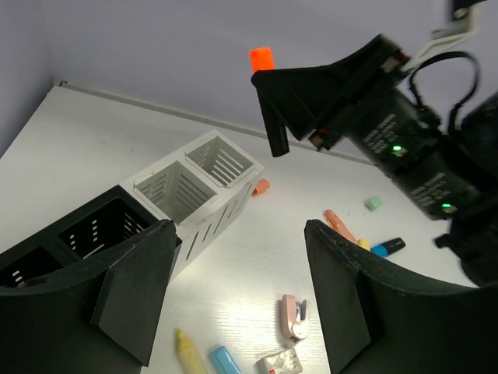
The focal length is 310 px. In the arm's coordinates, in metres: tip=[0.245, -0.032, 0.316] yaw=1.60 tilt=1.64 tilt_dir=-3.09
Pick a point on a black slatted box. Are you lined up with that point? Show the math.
Black slatted box: pixel (74, 238)
Spot straight below the gripper: (164, 373)
Gap right in the image ≈ -0.127 m
Gap up in the image ≈ 0.098 m
Image right, in the arm's axes = (cos(yaw), sin(yaw)) = (cos(1.60), sin(1.60)) = (-0.029, 1.000)
Image up, in the arm's axes = (-sin(yaw), cos(yaw)) = (-1.000, -0.029)
Move = gap right * image right + gap up * image up = -0.127 * (-0.029, 1.000) + 0.098 * (-1.000, -0.029) = (-0.094, -0.130) m
New position = tip + move = (0.245, -0.032) + (-0.094, -0.130) = (0.151, -0.162) m
Length of the move = sqrt((-0.094)^2 + (-0.130)^2) = 0.160 m
Lined up (within 0.02 m)? 0.160 >= 0.02, so no
